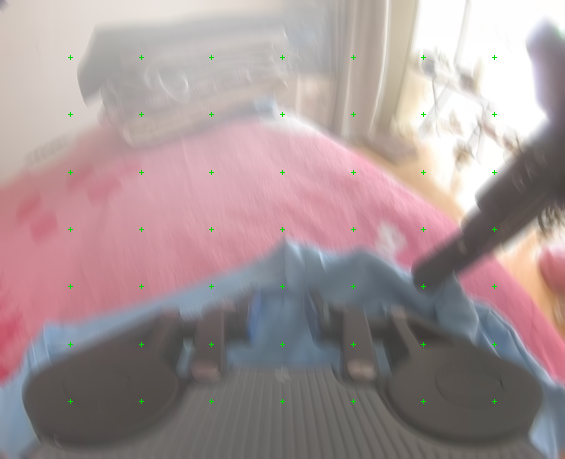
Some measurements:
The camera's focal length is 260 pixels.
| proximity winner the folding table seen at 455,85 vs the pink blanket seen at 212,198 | the pink blanket |
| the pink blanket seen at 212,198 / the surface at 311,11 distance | 116.2 cm |
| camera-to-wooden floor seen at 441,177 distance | 121.9 cm |
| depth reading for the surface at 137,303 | 15.5 cm |
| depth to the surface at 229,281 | 16.6 cm |
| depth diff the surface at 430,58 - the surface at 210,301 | 93.7 cm |
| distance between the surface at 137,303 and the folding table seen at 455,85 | 159.2 cm |
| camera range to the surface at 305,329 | 14.3 cm |
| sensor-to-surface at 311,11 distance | 87.0 cm |
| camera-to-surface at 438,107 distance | 144.8 cm |
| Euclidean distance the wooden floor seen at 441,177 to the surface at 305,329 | 141.0 cm |
